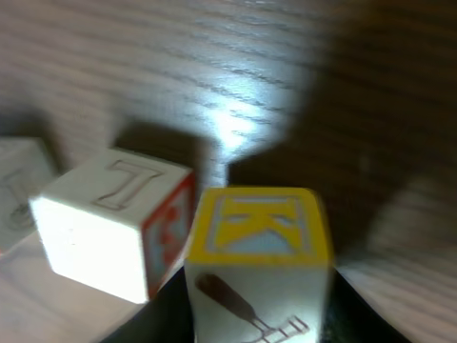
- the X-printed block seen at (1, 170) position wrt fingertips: 8.1 cm to the left / 3.0 cm up / 1.8 cm forward
